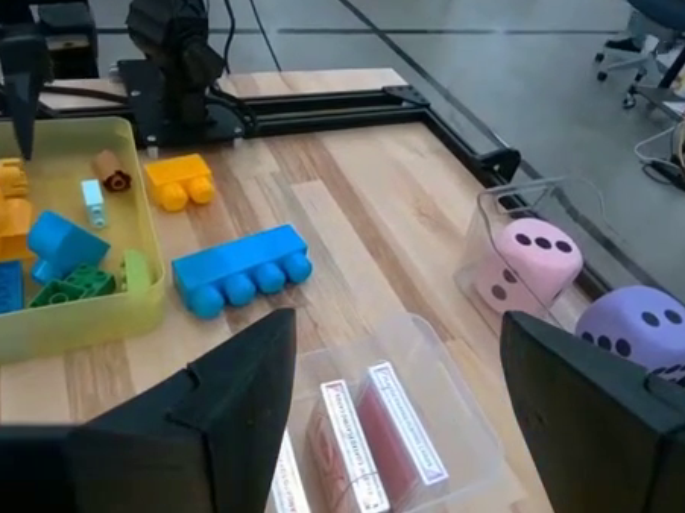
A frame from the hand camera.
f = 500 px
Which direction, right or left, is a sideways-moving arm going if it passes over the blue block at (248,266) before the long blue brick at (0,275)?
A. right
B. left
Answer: B.
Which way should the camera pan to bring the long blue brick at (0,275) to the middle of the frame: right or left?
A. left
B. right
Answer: A.
